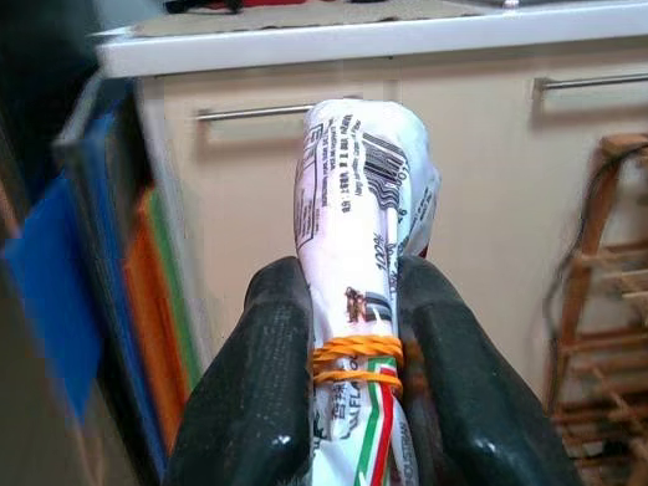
Q: What's the distance to the rolled packet at [358, 264] from the camera position? Report lengths in millimeters. Leave out the unit.
A: 83
Q: Camera-to-spot at [520, 337] range? Report lengths in millimeters. Leave out the unit.
A: 895
Q: What's the distance between the spot at [424, 235] and the rolled packet at [358, 264]? Report lengths in millimeters. Leave out the unit.
A: 29
Q: From where this photo was taken, how far away is the spot at [249, 107]? Report lengths in millimeters. Leave out the unit.
A: 608
Q: what is distance of the spot at [527, 124] to the camera
Report lengths in millimeters. Leave out the unit.
A: 678
